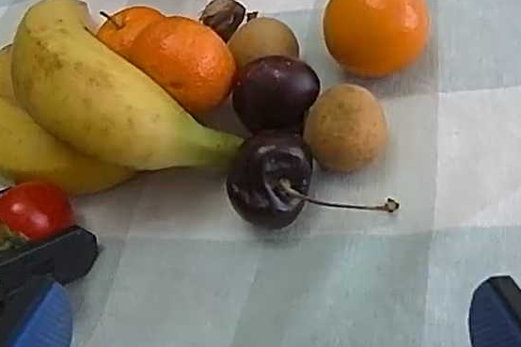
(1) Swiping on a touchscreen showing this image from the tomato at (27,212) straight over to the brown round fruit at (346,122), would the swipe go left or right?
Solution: Right
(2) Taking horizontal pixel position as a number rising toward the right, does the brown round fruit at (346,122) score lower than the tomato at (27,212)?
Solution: No
